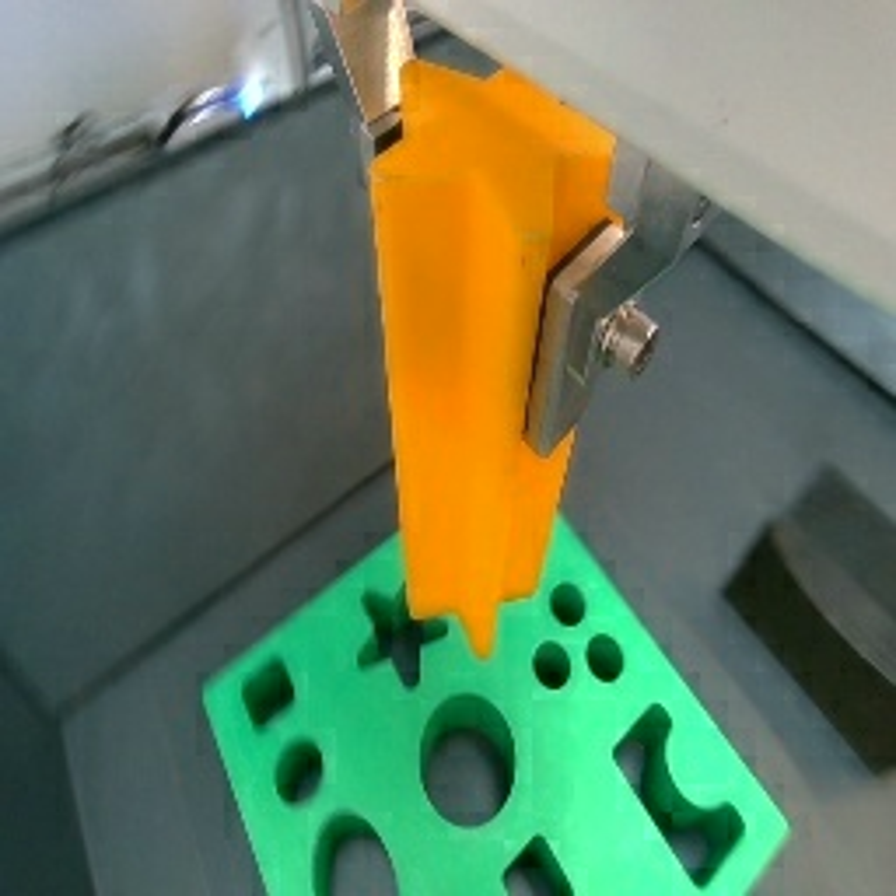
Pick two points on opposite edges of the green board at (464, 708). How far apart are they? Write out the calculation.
Physical size ≈ 27.7 cm
Edge pixels: (208, 708), (701, 708)
Size in the image = 701 - 208 = 493 px
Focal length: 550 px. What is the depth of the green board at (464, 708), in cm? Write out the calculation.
Distance = focal length × physical size / size in the image = 550 × 27.7 / 493 = 30.9 cm
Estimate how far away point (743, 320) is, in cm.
51.2
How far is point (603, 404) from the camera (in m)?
0.468
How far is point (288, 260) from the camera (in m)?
0.393
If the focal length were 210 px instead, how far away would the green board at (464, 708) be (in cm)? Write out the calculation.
Distance = focal length × physical size / size in the image = 210 × 27.7 / 493 = 11.8 cm
